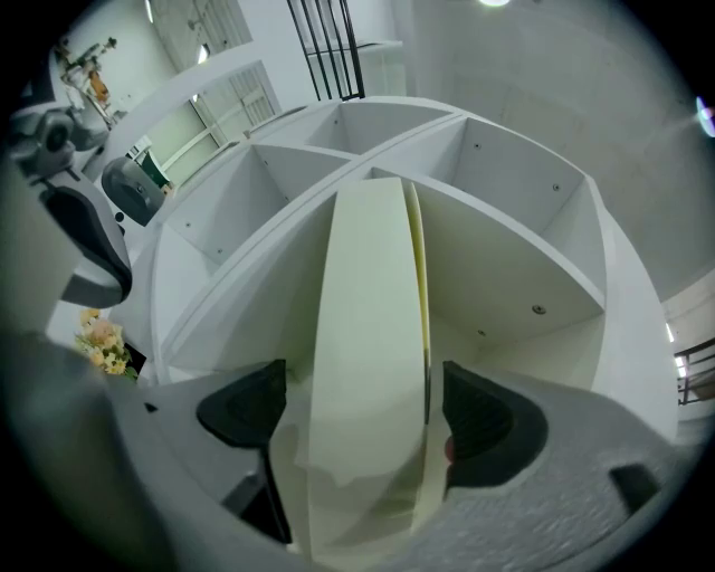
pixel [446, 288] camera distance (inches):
8.6
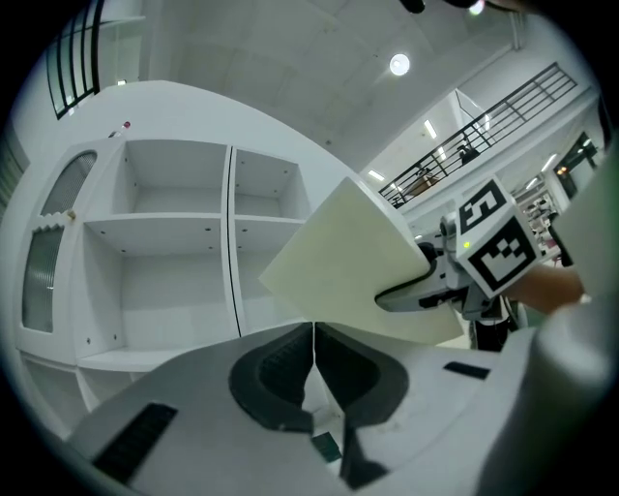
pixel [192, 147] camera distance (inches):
14.5
